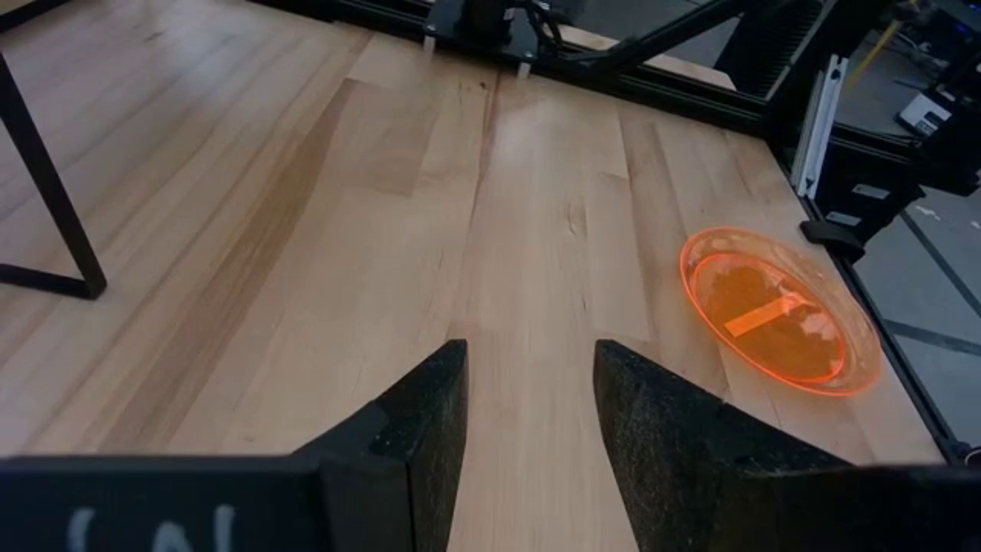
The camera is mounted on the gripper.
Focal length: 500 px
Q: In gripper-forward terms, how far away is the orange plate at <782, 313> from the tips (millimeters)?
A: About 253 millimeters, forward only.
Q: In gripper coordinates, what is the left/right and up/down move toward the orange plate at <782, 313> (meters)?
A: You'd move 0.211 meters to the right and 0.098 meters down.
